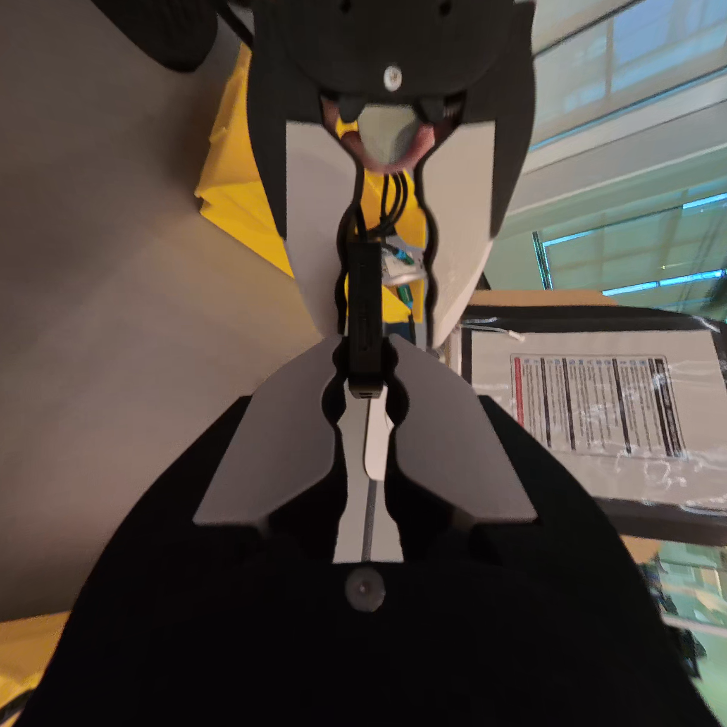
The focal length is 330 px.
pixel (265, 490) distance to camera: 7 cm
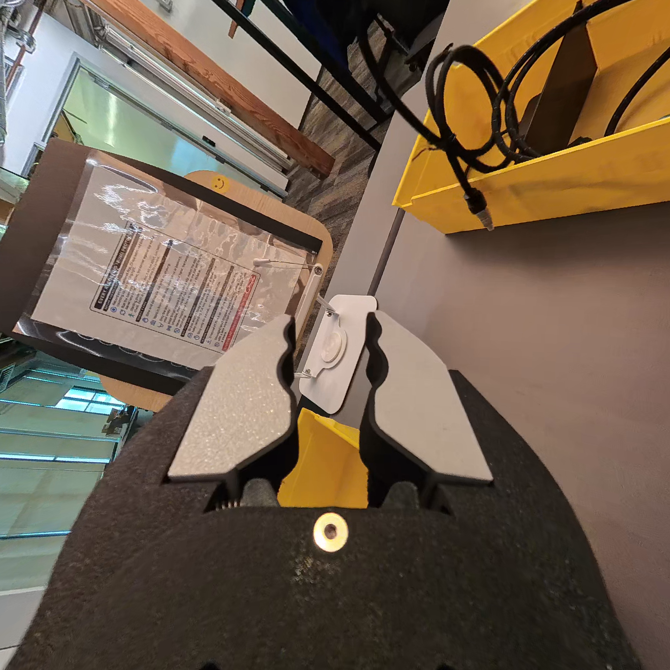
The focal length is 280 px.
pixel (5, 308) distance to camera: 38 cm
